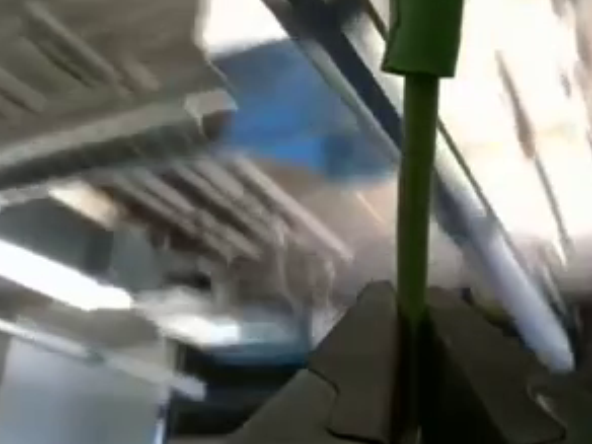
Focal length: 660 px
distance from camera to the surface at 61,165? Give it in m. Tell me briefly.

Maybe 2.404 metres.

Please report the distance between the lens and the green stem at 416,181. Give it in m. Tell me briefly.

Roughly 0.091 metres.

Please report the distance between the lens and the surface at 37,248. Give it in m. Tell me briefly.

About 3.104 metres from the camera.

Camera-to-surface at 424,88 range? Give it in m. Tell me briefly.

Its depth is about 0.087 metres.

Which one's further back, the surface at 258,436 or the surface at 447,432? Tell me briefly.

The surface at 447,432 is farther.

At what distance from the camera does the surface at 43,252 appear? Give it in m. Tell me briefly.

Around 3.120 metres.

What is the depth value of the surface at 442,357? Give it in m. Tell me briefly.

Roughly 0.080 metres from the viewpoint.

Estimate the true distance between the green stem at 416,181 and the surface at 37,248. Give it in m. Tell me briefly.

I get 3.243 metres.

